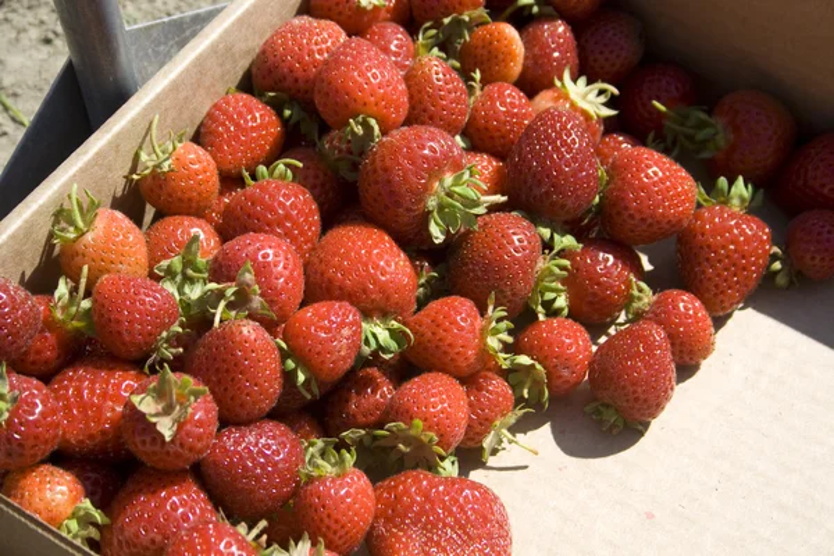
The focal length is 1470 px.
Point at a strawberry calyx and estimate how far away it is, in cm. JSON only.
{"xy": [458, 203], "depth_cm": 46.5}
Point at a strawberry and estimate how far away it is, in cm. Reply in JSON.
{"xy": [419, 186], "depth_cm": 46.0}
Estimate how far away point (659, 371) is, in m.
0.47
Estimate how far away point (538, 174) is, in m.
0.48
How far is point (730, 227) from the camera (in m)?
0.50
